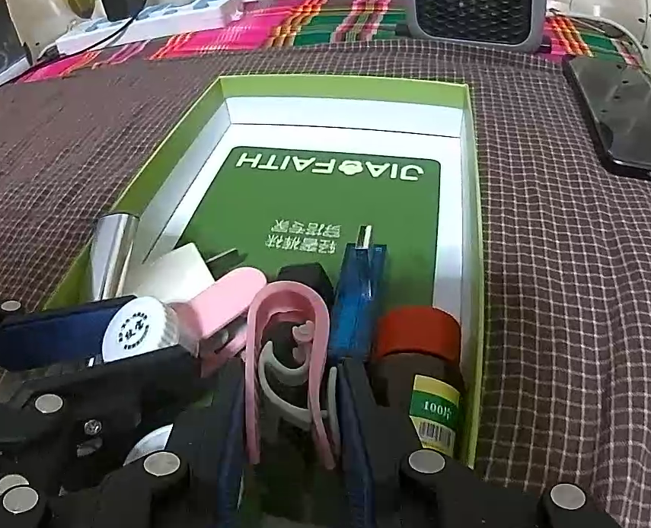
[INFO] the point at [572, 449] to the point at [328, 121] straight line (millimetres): 212
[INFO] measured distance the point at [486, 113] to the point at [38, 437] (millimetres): 288
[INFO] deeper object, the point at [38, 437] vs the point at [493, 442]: point at [493, 442]
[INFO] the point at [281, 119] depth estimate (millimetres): 270
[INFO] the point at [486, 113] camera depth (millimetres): 277
